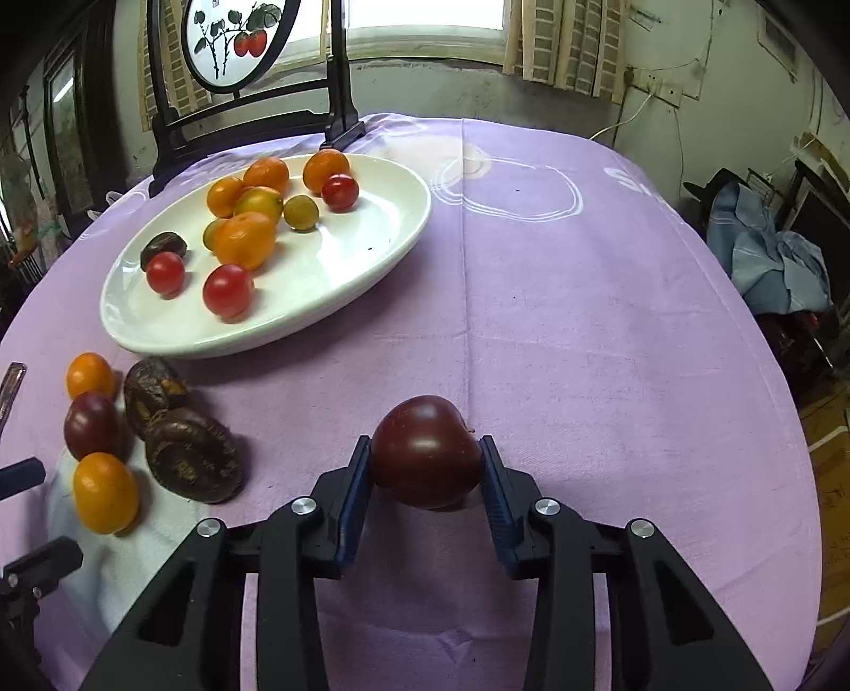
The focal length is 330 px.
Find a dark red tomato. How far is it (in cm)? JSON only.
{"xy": [425, 452], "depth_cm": 9.7}
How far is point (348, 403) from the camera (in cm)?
14.2
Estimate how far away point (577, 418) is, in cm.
13.5
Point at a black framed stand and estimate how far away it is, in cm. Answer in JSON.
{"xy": [257, 130], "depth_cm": 35.5}
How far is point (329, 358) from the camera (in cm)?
15.7
